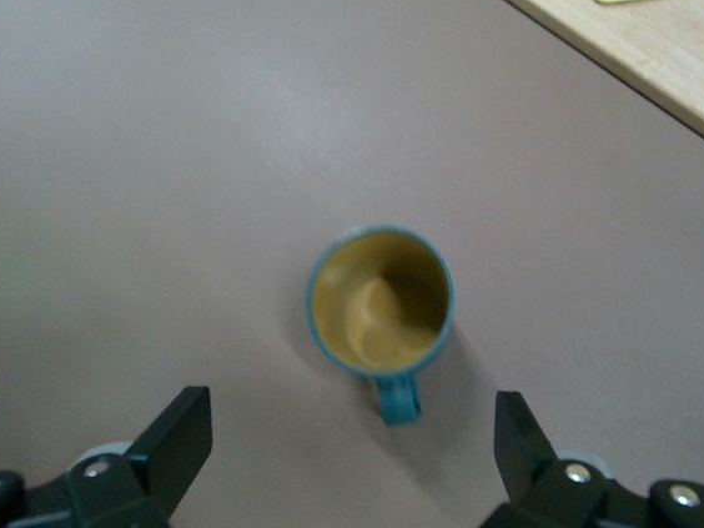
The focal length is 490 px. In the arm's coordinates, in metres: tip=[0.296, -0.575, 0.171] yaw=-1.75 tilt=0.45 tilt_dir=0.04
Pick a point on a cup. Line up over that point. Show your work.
Cup: at (378, 297)
Where the gripper would land: (386, 413)
Gap right in the image ≈ -0.013 m
Gap up in the image ≈ 0.081 m
Image right, in the arm's axes = (cos(yaw), sin(yaw)) = (cos(-1.75), sin(-1.75)) = (-0.178, -0.984)
Image up, in the arm's axes = (-sin(yaw), cos(yaw)) = (0.984, -0.178)
Move = gap right · image right + gap up · image up = -0.013 · (-0.178, -0.984) + 0.081 · (0.984, -0.178) = (0.082, -0.002) m
New position = tip + move = (0.296, -0.575) + (0.082, -0.002) = (0.378, -0.577) m
Distance to move = √(0.082² + (-0.002)²) = 0.082 m
Already lined up (within 0.02 m)? 0.082 ≥ 0.02, so no
